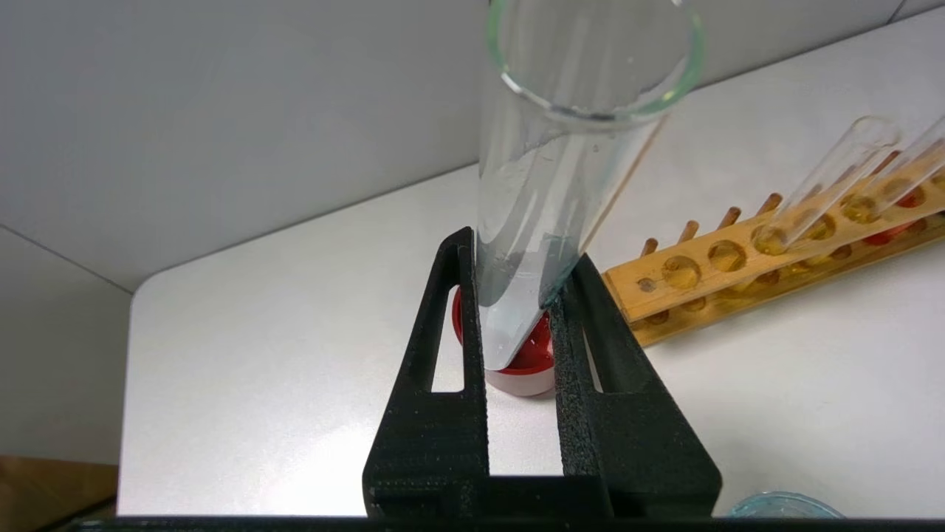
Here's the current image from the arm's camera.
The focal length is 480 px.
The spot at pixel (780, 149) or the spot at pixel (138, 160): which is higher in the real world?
the spot at pixel (138, 160)
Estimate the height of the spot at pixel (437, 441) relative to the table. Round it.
around 29 centimetres
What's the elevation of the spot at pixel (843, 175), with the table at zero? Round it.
around 16 centimetres
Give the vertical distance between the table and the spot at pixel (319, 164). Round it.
around 6 centimetres
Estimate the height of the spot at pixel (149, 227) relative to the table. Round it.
around 6 centimetres
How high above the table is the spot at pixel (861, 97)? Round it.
around 0 centimetres
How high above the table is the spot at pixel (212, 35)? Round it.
around 20 centimetres
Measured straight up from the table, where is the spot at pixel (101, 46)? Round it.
around 21 centimetres
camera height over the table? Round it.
around 37 centimetres
